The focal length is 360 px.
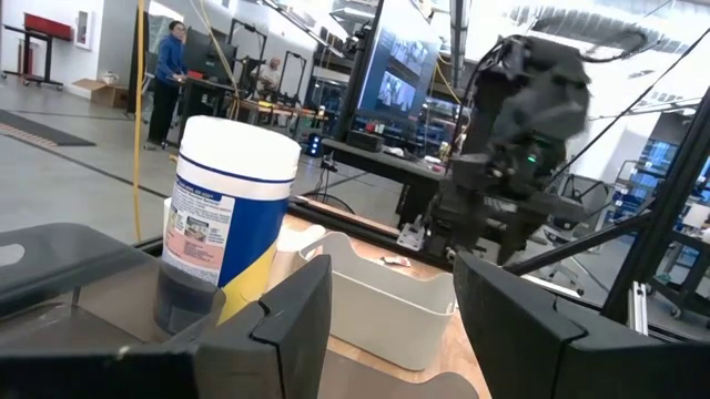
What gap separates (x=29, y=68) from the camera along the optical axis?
4.30 m

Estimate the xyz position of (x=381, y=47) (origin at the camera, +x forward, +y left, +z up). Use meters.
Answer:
(0.950, -0.061, 0.414)

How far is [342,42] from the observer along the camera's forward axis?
4.75m

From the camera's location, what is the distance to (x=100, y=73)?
4604mm

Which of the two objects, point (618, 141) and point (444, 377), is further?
point (618, 141)

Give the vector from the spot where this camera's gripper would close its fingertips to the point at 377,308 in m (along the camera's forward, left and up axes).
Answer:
(0.279, -0.011, -0.095)

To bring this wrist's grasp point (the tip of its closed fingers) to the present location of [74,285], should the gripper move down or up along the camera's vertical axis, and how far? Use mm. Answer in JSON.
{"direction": "down", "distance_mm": 56}

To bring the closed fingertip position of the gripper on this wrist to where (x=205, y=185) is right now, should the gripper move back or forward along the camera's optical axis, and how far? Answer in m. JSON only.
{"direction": "forward", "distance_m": 0.138}

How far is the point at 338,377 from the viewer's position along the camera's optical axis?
1.173 feet

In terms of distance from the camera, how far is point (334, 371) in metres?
0.36

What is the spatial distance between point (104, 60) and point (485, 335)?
587.8 cm

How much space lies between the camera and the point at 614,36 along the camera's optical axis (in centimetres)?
385.1

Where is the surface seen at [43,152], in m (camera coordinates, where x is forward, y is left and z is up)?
(2.886, 2.554, 0.413)

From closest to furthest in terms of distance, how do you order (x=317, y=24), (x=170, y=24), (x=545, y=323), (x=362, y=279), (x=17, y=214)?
(x=545, y=323)
(x=362, y=279)
(x=17, y=214)
(x=170, y=24)
(x=317, y=24)

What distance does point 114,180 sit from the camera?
2.80m

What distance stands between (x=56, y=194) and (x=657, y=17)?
558.7 cm

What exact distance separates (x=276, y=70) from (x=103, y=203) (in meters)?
2.94

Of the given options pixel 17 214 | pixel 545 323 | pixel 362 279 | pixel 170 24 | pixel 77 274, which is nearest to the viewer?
pixel 545 323

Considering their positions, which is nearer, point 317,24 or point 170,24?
point 170,24

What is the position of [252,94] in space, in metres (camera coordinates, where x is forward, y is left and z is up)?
(4.017, 1.185, 1.217)

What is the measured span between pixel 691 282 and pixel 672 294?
159mm

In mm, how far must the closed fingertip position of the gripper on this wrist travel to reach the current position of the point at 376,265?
403

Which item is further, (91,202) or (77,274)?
(91,202)

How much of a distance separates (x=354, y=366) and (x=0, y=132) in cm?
407.7

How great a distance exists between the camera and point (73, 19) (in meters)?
4.31

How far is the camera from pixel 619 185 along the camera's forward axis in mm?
4146

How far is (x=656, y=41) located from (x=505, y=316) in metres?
5.14
